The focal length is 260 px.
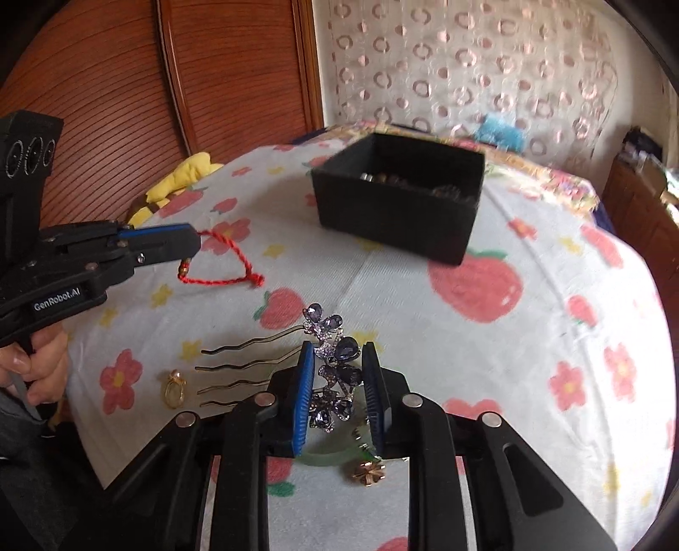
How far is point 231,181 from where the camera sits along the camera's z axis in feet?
1.10

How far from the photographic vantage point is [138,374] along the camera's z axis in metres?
0.14

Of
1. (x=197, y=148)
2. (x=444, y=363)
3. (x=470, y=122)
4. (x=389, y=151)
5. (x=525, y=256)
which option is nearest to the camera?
(x=444, y=363)

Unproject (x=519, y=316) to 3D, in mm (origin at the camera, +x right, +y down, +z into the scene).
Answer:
(128, 22, 152)

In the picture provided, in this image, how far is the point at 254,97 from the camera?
0.85 m

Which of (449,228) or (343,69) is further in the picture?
(343,69)

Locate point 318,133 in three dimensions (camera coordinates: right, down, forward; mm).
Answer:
(-99, -755, 1138)

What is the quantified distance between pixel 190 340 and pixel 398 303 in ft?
0.49

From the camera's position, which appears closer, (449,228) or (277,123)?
(449,228)

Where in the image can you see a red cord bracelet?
[221, 262]

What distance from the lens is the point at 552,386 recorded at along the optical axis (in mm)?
115

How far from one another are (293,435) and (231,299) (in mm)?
139

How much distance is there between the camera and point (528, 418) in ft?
0.35

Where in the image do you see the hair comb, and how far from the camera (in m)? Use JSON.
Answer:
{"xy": [333, 369], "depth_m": 0.118}

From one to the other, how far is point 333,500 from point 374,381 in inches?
2.80

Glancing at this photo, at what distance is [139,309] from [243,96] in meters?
1.02

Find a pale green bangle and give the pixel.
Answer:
(329,457)

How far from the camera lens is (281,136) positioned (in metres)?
1.09

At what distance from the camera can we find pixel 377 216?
192 mm

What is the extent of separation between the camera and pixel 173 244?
0.13m
